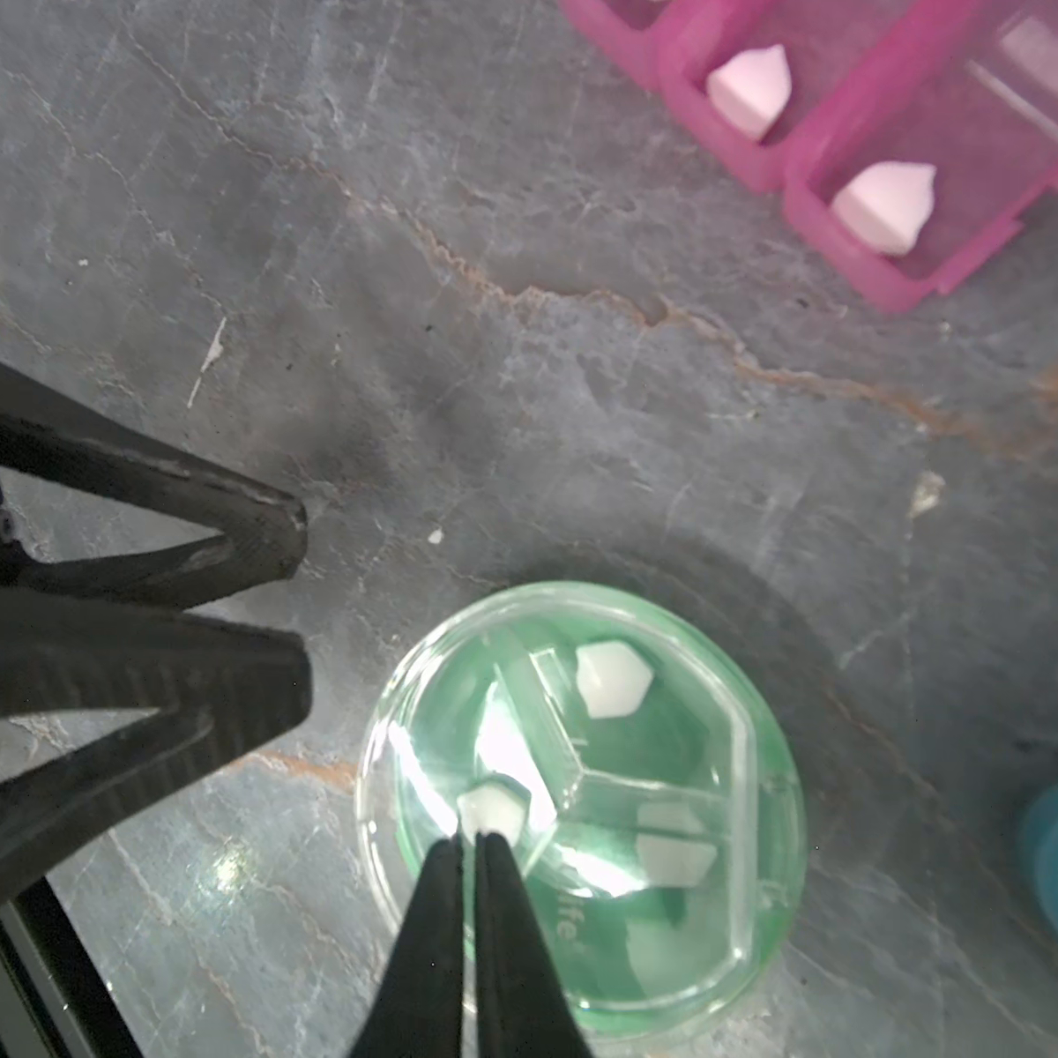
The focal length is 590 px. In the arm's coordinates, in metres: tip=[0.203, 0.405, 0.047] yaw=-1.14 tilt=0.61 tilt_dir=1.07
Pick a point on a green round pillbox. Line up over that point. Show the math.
Green round pillbox: at (636, 733)
Where the gripper would land: (506, 819)
Error right in the picture ≈ 0.023 m
Error up in the picture ≈ 0.017 m
Picture right, in the arm's axes = (cos(yaw), sin(yaw)) = (cos(-1.14), sin(-1.14)) = (0.418, -0.909)
Picture up, in the arm's axes = (-sin(yaw), cos(yaw)) = (0.909, 0.418)
Move = error right × picture right + error up × picture up = 0.023 × (0.418, -0.909) + 0.017 × (0.909, 0.418) = (0.025, -0.014) m
Target = tip + move = (0.203, 0.405) + (0.025, -0.014) = (0.228, 0.391) m
Length of the move = √(0.025² + (-0.014)²) = 0.029 m
Lined up already (within 0.02 m)? 0.029 ≥ 0.02, so no
